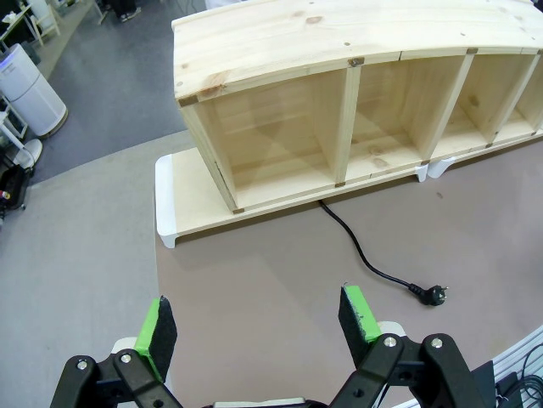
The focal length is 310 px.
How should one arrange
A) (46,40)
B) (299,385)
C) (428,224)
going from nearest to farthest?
(299,385) → (428,224) → (46,40)

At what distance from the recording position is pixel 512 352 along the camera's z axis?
0.408m

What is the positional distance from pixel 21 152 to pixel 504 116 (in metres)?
2.962

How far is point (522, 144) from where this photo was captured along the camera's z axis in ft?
2.008

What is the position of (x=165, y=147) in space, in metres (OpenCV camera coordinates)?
(-0.658, -0.380, 1.822)

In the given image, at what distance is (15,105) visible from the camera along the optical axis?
172.5 centimetres

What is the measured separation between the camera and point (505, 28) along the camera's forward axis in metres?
0.331

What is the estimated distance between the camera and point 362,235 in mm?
562

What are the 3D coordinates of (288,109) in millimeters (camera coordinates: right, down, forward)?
(34, -199, 597)

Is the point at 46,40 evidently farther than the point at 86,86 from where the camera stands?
Yes

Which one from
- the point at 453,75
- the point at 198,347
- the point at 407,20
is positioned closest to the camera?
the point at 407,20

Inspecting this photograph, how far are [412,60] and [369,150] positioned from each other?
0.192 m

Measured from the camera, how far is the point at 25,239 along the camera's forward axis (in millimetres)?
1651

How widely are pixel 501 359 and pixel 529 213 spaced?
1.108ft

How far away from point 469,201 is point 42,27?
5.437 meters

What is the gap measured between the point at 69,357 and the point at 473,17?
2.018 meters

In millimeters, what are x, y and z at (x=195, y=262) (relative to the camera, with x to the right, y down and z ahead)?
(-146, 104, 578)

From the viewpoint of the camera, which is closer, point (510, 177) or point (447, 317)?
point (447, 317)

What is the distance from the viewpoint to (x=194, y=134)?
0.361m

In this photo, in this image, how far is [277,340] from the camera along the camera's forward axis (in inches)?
19.41

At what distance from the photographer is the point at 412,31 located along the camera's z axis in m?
0.323

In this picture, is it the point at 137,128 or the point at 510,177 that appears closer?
the point at 510,177

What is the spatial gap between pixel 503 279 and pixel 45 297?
2094 millimetres
